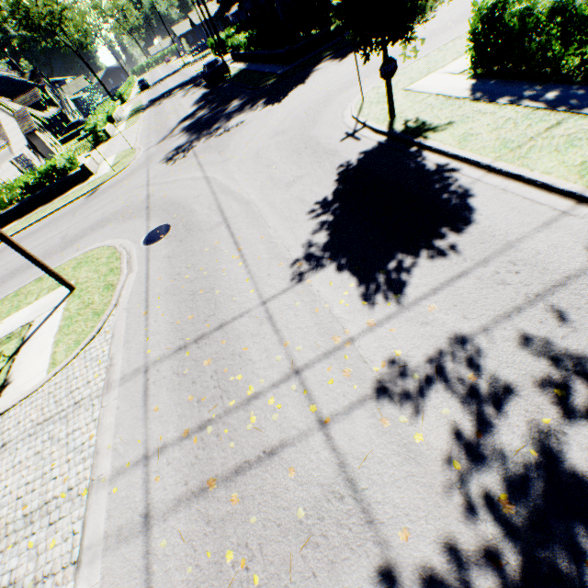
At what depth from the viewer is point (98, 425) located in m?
5.36

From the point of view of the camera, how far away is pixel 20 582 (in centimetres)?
400

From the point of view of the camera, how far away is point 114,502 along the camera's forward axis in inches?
169

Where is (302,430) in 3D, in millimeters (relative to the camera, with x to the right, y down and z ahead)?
(119, 1856, 4000)

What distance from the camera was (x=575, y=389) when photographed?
323 centimetres

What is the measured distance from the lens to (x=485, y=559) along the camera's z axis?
2.67 metres

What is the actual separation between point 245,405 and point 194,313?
9.02 ft

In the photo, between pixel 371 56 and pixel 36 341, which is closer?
pixel 36 341

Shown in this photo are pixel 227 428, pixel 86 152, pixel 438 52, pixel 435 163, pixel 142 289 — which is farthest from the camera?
pixel 86 152

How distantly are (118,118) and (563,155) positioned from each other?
47593 mm

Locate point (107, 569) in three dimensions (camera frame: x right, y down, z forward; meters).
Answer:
(-2.39, 3.52, 3.76)

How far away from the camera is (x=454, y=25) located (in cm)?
1313

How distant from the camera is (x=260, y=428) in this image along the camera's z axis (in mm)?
4234

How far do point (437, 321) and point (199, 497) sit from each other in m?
4.11

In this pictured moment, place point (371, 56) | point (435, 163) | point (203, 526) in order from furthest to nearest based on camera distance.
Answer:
1. point (371, 56)
2. point (435, 163)
3. point (203, 526)

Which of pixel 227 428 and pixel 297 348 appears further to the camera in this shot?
pixel 297 348

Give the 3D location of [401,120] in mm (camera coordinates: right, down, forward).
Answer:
(3177, -5140, 8727)

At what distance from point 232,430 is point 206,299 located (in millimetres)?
3169

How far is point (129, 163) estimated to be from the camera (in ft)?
61.5

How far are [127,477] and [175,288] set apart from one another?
4165mm

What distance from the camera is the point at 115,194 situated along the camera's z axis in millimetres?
15383

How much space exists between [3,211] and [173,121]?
43.5 ft

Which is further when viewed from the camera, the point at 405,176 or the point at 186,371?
the point at 405,176
